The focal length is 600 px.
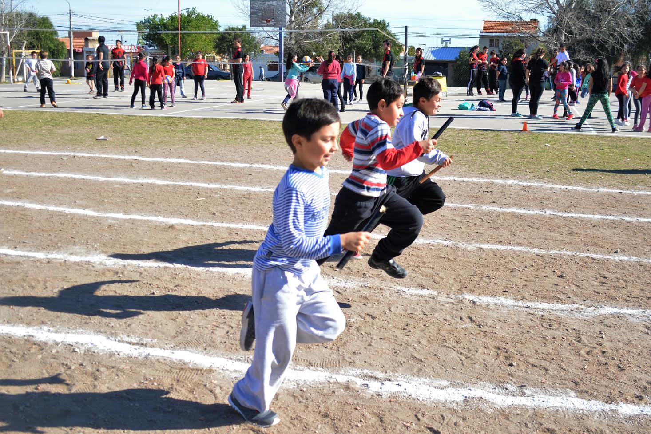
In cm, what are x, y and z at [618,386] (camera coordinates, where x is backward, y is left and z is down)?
(-360, -175, 102)

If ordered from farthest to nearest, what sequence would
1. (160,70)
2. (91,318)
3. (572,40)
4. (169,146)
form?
(572,40)
(160,70)
(169,146)
(91,318)

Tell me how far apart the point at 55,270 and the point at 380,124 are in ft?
10.0

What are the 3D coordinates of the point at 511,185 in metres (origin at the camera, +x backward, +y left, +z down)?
(-9.01, -2.79, -0.47)

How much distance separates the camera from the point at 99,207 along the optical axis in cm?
726

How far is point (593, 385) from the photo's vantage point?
361 centimetres

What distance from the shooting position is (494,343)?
4109mm

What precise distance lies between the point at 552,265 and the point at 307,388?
3188mm

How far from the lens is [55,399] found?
10.8 feet

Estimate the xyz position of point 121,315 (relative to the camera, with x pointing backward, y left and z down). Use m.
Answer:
(-4.37, 1.48, 0.72)

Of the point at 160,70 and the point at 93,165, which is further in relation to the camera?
the point at 160,70

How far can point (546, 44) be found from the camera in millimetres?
42344

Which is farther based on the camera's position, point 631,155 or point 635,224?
point 631,155

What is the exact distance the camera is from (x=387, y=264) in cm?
504

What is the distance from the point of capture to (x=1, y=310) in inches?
173

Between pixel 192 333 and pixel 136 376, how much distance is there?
0.64 metres

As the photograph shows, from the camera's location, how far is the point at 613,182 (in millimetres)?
9406

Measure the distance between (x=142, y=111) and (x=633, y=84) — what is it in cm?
1390

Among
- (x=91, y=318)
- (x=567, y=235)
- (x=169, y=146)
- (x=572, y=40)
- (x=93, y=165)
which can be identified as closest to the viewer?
(x=91, y=318)

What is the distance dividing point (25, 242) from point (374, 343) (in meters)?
3.82

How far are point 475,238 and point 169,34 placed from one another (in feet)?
215

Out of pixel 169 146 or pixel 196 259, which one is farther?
pixel 169 146

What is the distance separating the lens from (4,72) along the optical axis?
107ft
